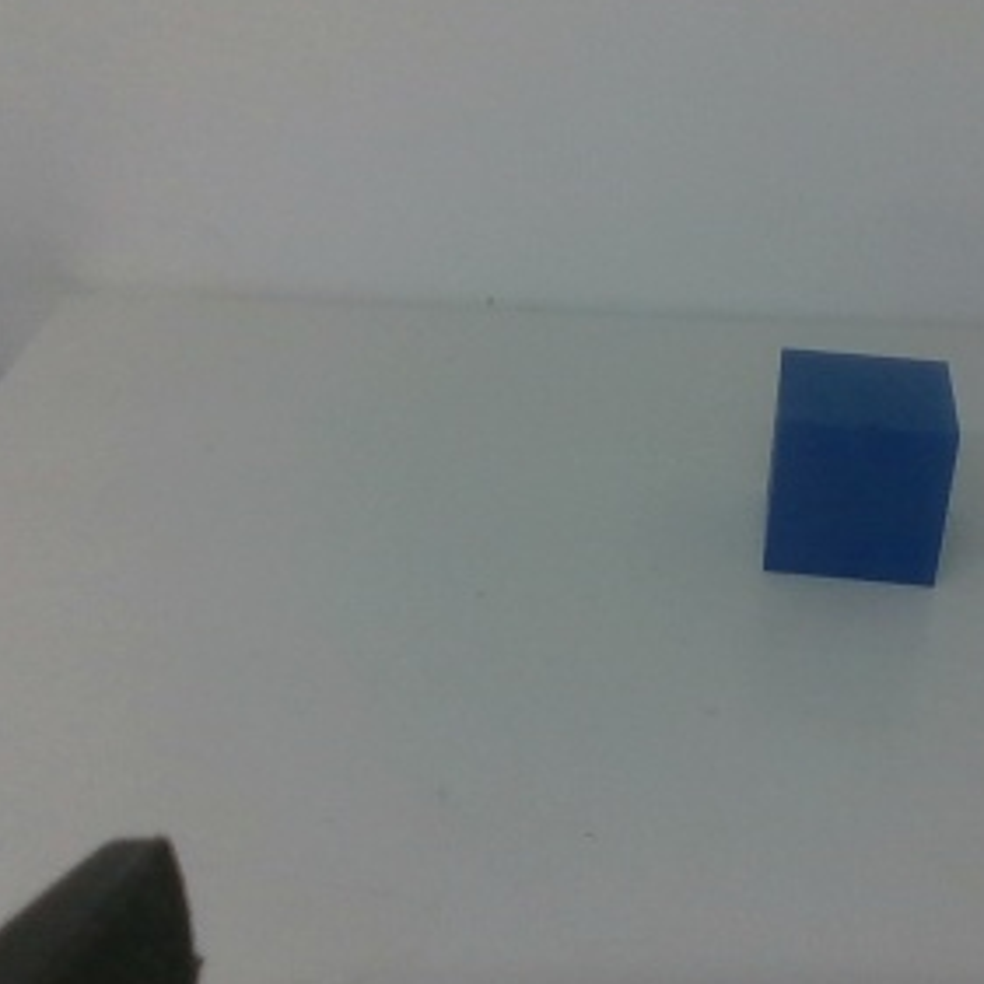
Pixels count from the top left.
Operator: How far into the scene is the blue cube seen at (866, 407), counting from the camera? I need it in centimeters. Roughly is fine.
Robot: 45cm
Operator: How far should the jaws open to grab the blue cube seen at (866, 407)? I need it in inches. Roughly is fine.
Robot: 2in
